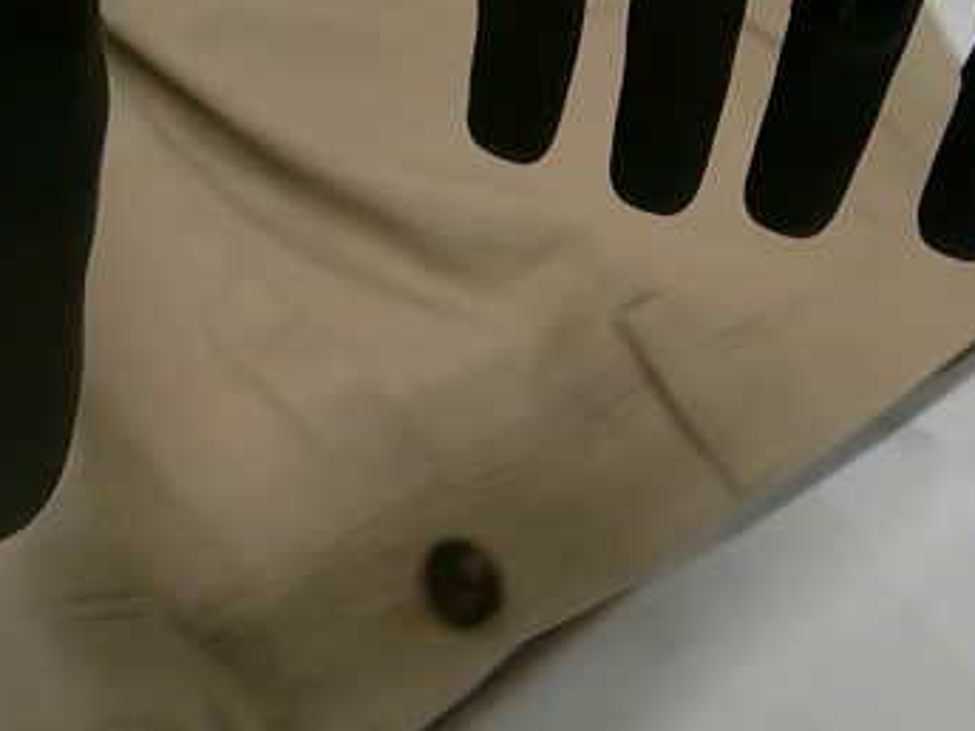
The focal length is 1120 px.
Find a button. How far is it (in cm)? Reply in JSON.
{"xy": [463, 579], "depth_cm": 25.3}
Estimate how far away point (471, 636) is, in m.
0.245
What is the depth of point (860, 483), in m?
0.313
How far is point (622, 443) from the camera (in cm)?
28.7
